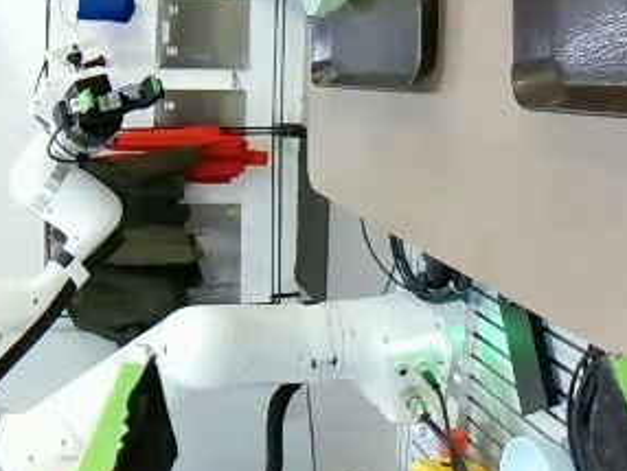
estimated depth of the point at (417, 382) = 1.0 m
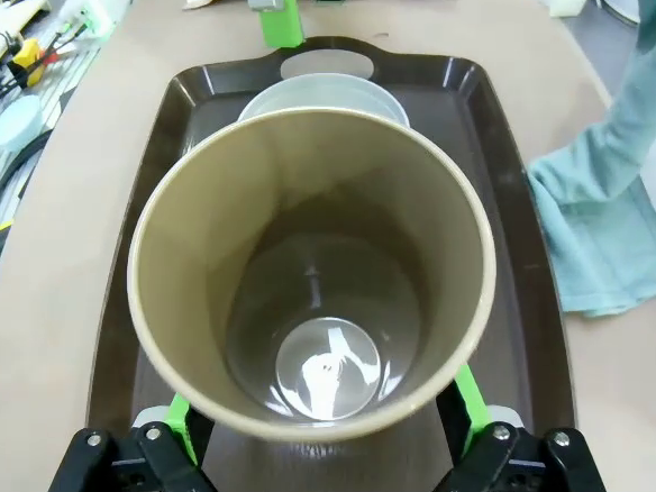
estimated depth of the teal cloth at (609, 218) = 0.3 m
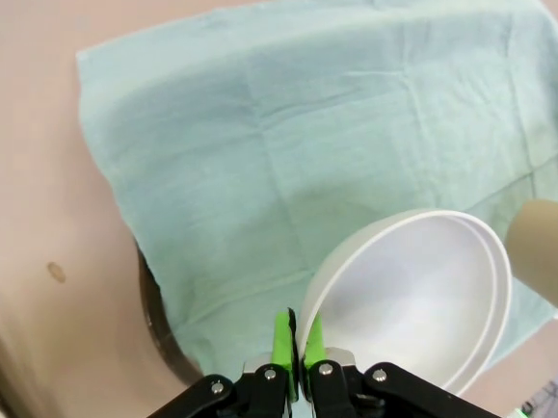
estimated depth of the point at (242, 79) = 0.2 m
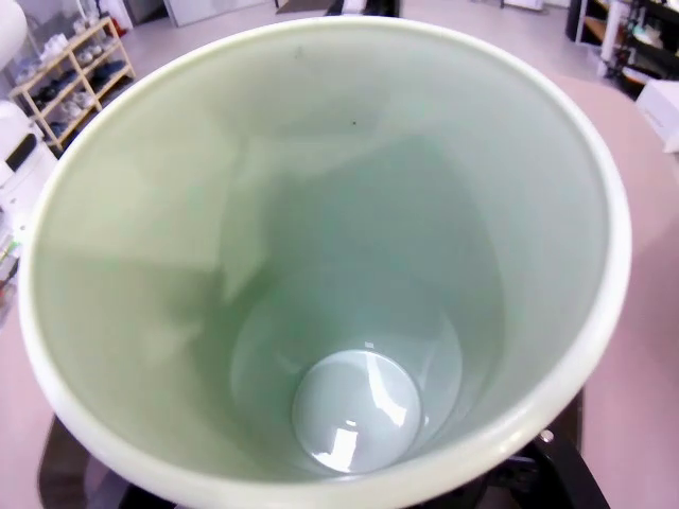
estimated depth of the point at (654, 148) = 0.3 m
